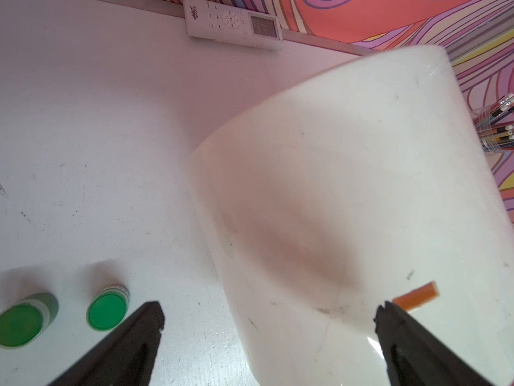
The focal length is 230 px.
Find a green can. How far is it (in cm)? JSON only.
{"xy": [23, 321], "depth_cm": 19.5}
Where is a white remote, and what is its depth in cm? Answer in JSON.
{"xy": [221, 23], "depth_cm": 33.9}
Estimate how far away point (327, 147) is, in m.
0.110
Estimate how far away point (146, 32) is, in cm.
30.5
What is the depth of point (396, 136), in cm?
11.1
